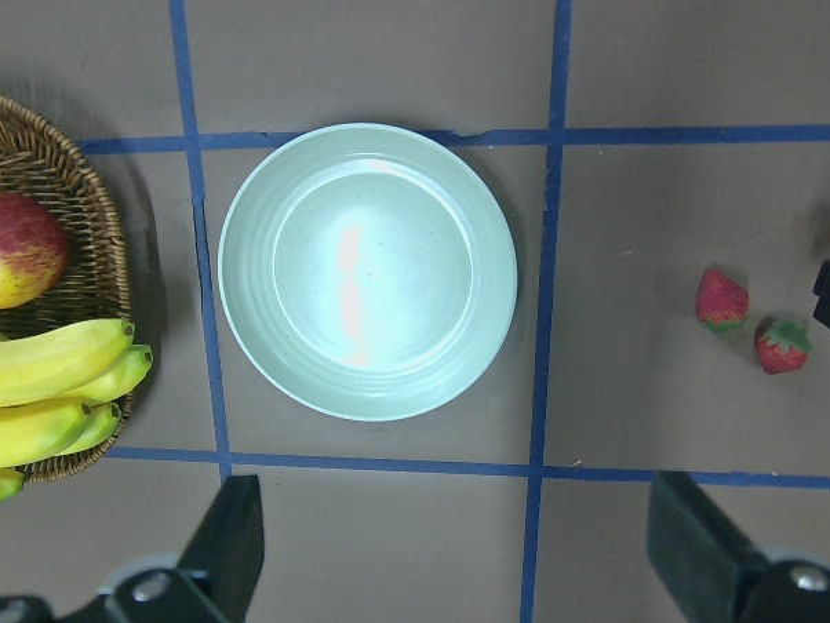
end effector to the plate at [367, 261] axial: 11 in
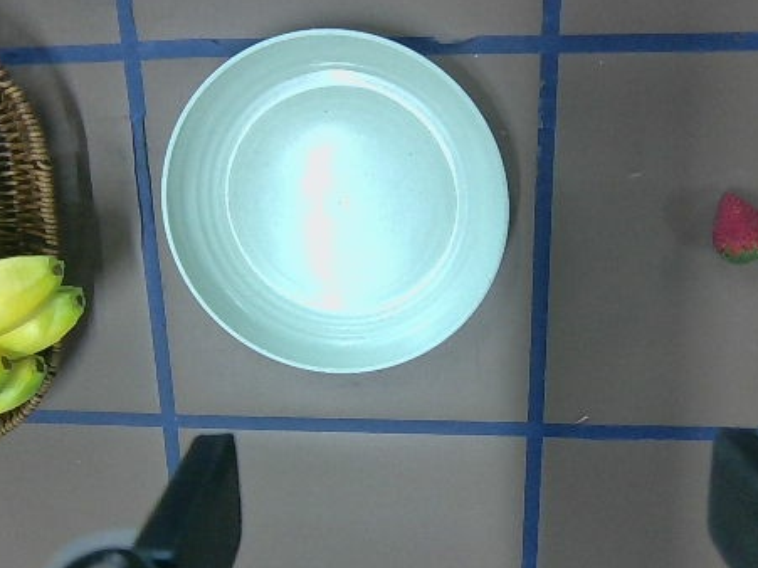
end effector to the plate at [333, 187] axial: 12 in
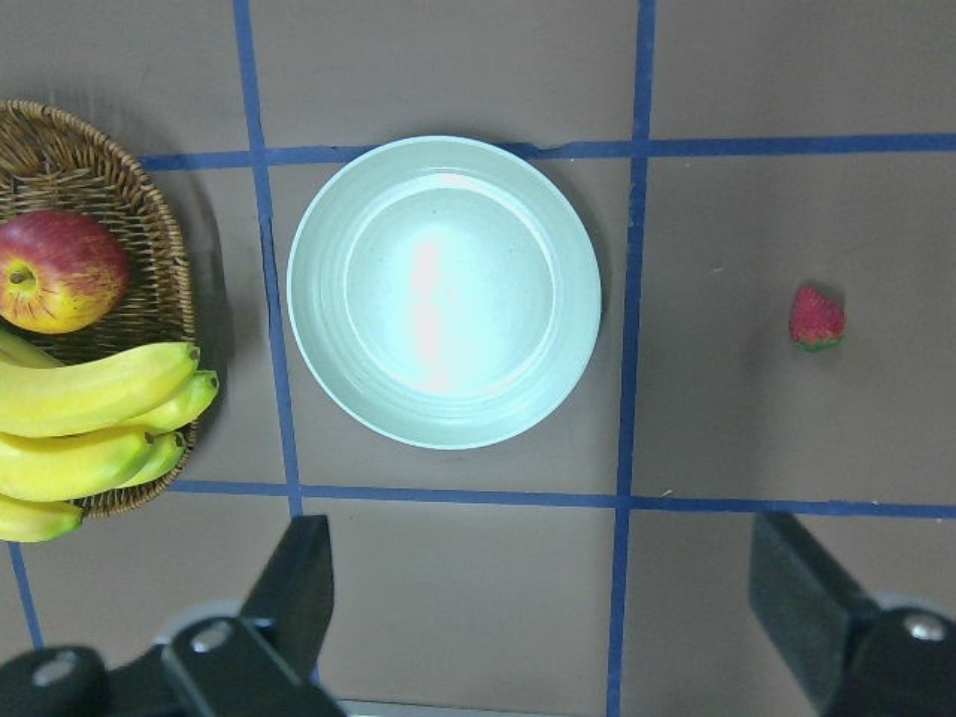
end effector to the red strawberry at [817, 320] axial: 10 in
